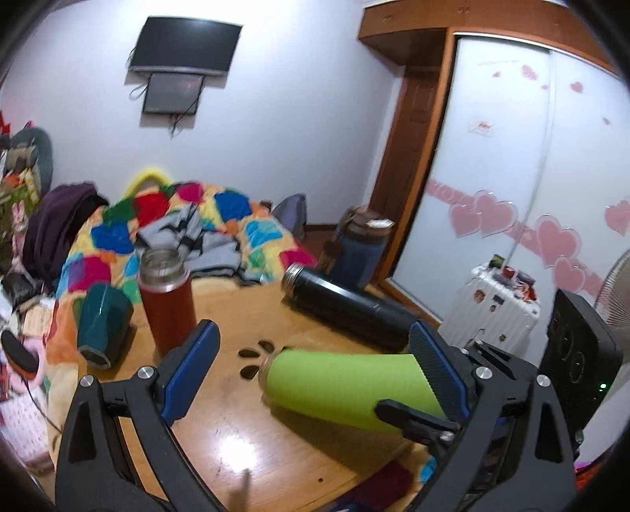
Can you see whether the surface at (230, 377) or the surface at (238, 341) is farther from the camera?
surface at (238, 341)
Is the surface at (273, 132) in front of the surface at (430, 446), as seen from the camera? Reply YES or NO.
NO.
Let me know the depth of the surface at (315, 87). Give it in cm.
173.8
